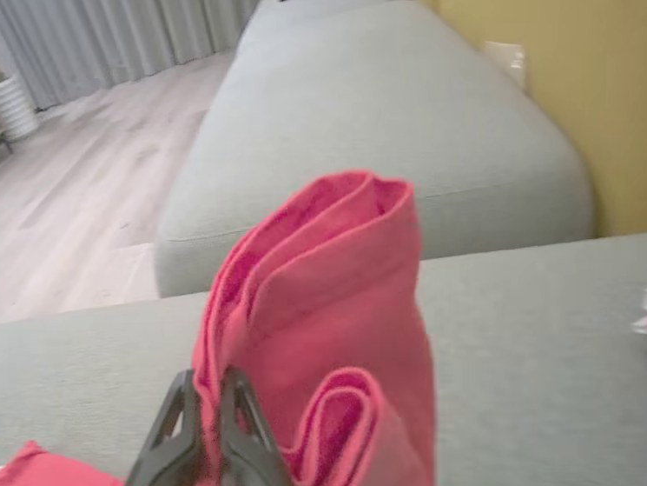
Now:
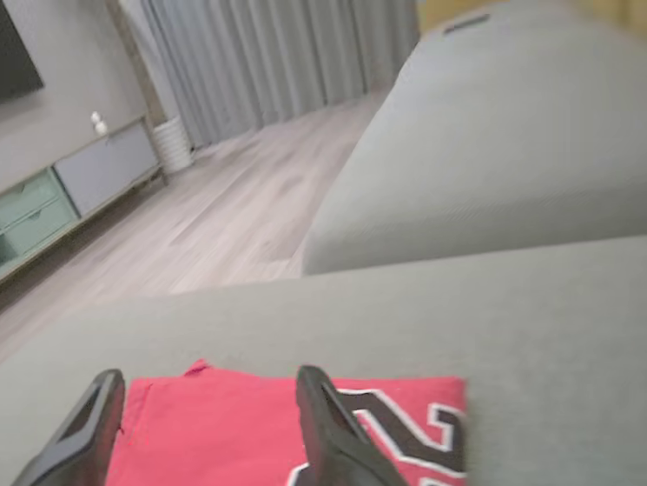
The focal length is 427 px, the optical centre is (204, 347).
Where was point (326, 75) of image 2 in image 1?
[173, 32]
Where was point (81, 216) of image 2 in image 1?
out of view
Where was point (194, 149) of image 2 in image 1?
[40, 111]
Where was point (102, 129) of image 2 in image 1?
out of view
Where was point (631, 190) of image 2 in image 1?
[436, 198]
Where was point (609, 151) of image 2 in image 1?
[417, 157]
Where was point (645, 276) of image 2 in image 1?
[441, 319]
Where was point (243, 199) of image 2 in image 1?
[98, 172]
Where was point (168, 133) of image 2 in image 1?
[6, 93]
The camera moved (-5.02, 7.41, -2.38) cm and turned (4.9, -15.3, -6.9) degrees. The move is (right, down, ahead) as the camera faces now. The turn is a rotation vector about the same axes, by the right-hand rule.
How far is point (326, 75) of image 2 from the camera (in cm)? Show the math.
In image 1: (173, 32)
Lens distortion: small
Corrected for the turn = (173, 32) rotated by (-4.9, 15.3, 6.9) degrees = (322, 83)
Parallax in y = 83 - 75 = 8 px, too small to triangulate
Depth by eye ≈ 329.7 cm
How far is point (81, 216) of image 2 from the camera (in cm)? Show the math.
In image 1: out of view, so can't triangulate
Depth by eye ≈ 251.6 cm
